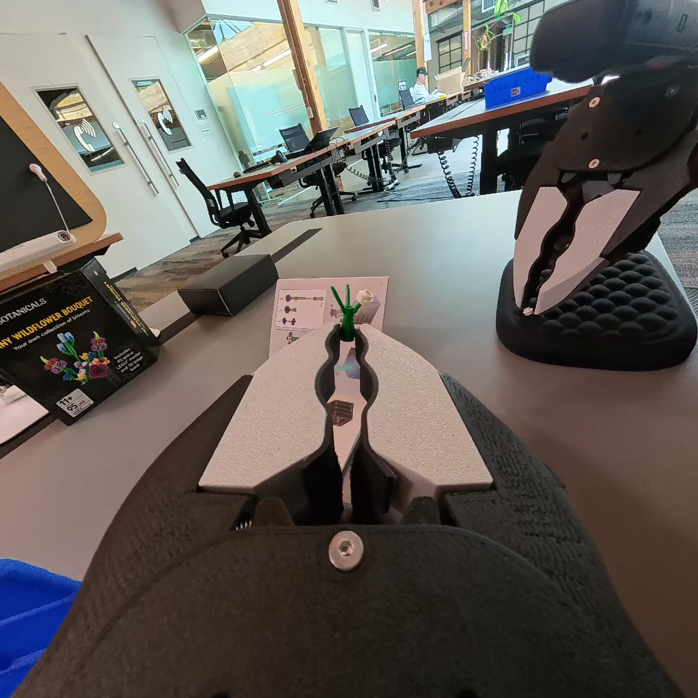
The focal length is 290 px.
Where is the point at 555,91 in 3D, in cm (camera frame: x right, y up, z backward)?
(88.4, 110.3, -125.3)

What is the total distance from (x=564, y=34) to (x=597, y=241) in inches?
4.53

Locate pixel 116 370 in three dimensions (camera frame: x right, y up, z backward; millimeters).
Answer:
(-282, -26, -355)

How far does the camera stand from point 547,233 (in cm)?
22.2

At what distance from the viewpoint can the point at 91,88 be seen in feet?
11.444

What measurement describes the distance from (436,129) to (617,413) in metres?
1.732

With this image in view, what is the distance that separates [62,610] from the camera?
0.105 metres

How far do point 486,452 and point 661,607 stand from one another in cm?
13.1

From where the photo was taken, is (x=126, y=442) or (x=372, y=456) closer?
(x=372, y=456)

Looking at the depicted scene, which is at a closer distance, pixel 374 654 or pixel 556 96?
pixel 374 654

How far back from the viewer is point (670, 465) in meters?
0.154

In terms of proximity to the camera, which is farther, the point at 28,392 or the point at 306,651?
the point at 28,392

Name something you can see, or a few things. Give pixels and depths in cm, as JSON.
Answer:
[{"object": "booklet", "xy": [302, 309], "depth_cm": 27.5}, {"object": "small cream flower", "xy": [364, 295], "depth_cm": 22.6}, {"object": "green stem", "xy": [346, 313], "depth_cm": 13.1}]

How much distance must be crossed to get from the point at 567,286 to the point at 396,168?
5.299 meters

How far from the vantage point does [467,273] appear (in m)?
0.366

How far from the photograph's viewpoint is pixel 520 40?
4.699m

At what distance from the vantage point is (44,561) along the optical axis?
20.3 cm

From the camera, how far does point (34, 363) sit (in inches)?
11.59
